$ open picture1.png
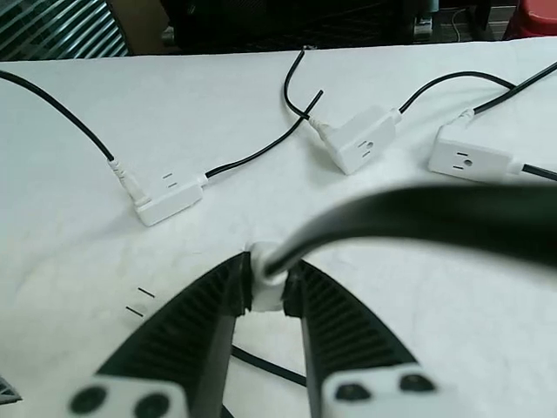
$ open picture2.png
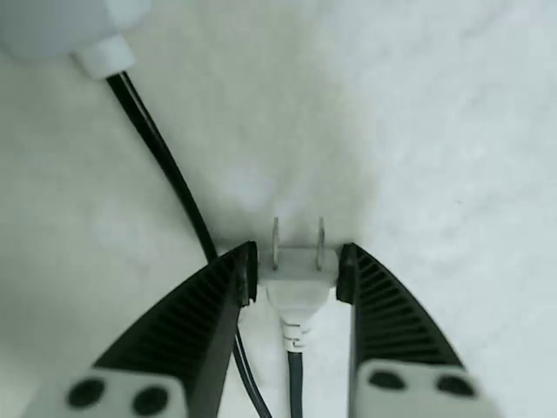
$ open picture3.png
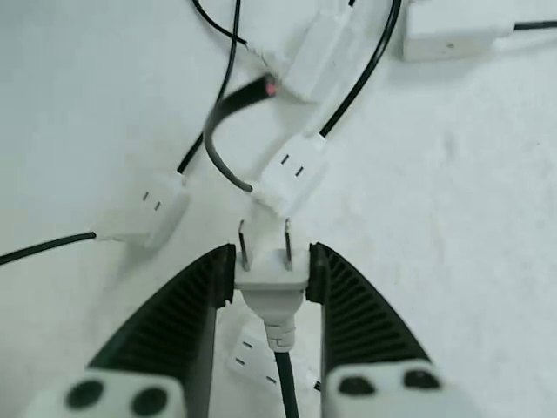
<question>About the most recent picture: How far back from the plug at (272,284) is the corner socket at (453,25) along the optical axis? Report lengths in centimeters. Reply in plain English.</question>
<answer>Close to 8.6 cm.</answer>
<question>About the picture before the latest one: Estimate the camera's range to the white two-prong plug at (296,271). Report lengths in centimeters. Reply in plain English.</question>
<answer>Somewhere near 12.0 cm.</answer>
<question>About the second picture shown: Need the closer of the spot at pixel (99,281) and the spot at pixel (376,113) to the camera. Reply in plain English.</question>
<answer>Looks like the spot at pixel (376,113).</answer>
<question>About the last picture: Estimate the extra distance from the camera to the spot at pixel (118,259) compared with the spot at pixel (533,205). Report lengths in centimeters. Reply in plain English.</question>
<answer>I'd say 7.5 cm.</answer>
